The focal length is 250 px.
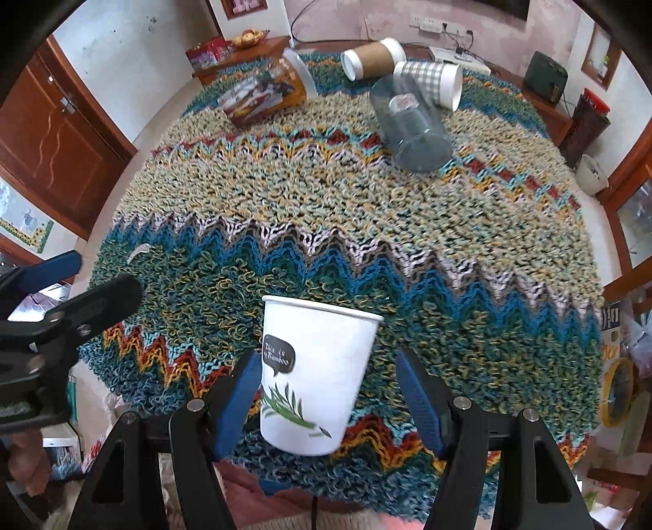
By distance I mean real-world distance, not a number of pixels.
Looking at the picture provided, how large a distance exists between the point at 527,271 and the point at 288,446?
0.234 meters

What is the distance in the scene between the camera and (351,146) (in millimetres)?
236

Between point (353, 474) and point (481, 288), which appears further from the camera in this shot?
point (481, 288)

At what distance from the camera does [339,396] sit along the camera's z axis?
4.86 inches

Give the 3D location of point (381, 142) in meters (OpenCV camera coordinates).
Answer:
(0.055, -0.155, 0.233)

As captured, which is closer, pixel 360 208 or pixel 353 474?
pixel 353 474

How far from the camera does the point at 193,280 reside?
21.3cm

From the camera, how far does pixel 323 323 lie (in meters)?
0.119

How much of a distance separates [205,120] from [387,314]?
0.399 metres

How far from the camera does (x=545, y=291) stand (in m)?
0.170

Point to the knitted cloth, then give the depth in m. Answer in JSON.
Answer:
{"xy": [326, 212], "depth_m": 0.215}

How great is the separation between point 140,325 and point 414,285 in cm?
26.8

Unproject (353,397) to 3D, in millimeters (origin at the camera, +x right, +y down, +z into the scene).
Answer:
(13, 62, 132)

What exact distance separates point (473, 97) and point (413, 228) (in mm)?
303

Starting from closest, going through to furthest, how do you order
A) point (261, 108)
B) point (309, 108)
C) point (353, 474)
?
point (353, 474), point (261, 108), point (309, 108)

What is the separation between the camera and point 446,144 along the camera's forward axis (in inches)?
7.03

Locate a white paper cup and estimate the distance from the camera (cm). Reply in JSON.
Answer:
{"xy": [314, 375], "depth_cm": 11.9}

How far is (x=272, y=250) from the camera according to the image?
8.34 inches

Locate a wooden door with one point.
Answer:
(53, 139)

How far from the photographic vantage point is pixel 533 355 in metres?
0.154
